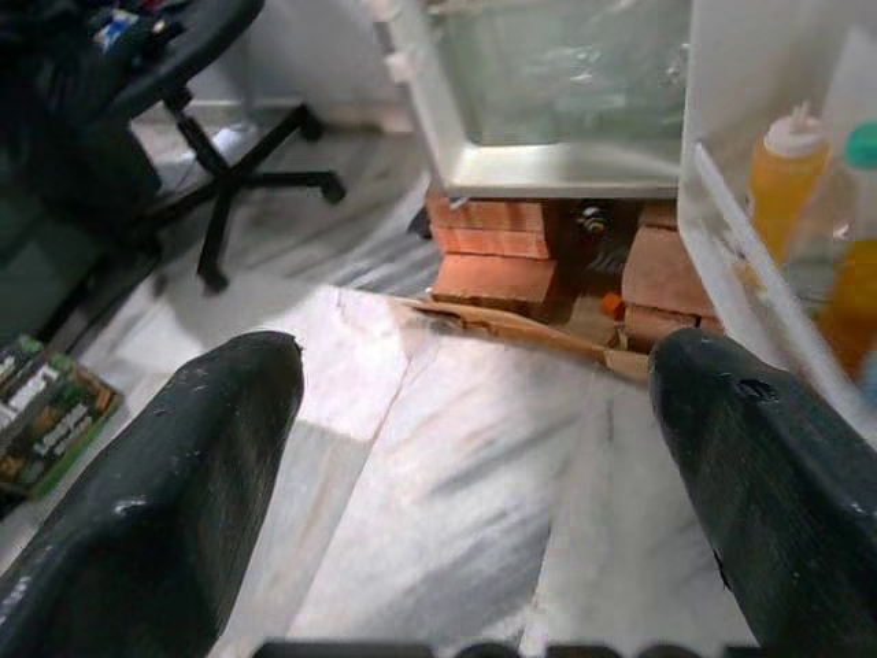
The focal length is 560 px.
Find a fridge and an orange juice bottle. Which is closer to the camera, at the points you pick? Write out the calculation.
Fridge: pixel (543, 99), depth ≈ 78.1 cm
Orange juice bottle: pixel (789, 158), depth ≈ 45.0 cm
Compare the depths: 45.0 < 78.1
Closer: orange juice bottle
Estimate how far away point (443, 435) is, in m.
0.886
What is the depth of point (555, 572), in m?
0.733
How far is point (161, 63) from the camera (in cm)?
92.4
